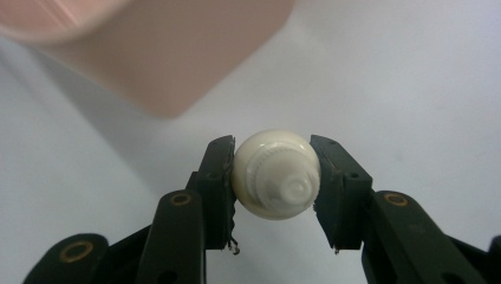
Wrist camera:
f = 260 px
(1) Does the small white tube-like container @ [275, 174] measure less than 2 in from side to side?
Solution: Yes.
